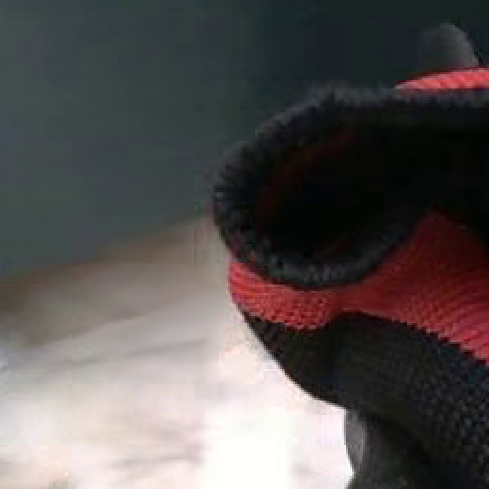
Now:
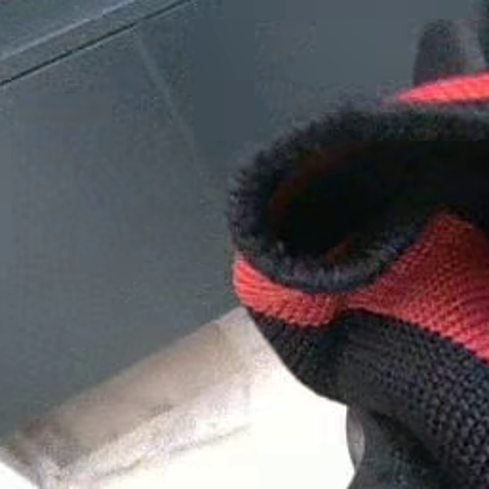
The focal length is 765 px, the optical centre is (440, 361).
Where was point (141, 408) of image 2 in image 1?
[110, 306]
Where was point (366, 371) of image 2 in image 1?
on the gripper
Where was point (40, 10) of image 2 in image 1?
out of view
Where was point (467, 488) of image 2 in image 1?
on the gripper
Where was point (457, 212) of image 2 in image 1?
on the gripper
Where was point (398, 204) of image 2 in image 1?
on the gripper
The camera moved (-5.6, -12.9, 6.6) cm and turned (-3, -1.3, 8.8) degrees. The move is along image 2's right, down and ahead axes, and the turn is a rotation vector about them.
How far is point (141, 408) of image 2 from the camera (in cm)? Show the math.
Match in image 1: (110, 306)
Lens distortion: small
With the camera's turn undone = (110, 306) rotated by (3, 1.3, -8.8) degrees = (122, 316)
Shift in y = 316 − 408 = -92 px
Pixels from centre = 316 − 361 = -45 px
Depth = (focal length × move down − pixels from centre × move ahead) ÷ shift = (765 × (-12.9) − (-45) × 6.6) ÷ (-92) = (-9868.5 − (-297)) ÷ (-92) = -9571.5 ÷ (-92) = 104.0 cm
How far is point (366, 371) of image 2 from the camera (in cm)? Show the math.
Match in image 1: it moves with the camera, so can't triangulate
Depth ≈ 7.0 cm
